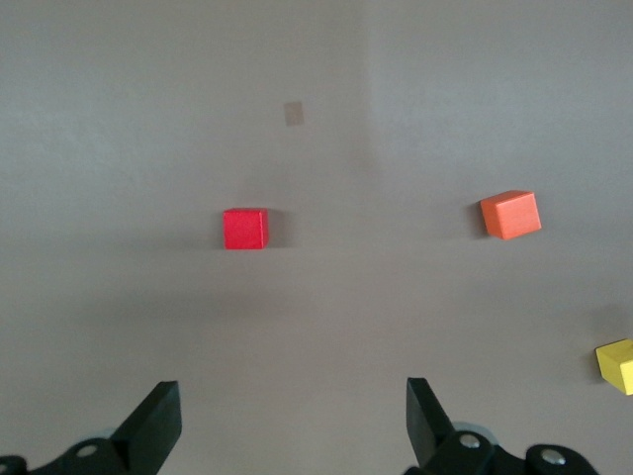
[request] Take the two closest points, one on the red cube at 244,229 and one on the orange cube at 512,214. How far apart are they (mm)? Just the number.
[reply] 279
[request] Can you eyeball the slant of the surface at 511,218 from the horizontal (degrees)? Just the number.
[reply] 0
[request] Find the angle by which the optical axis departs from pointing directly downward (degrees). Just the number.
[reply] 9
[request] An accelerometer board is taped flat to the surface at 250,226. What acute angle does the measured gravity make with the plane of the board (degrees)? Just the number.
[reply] 85
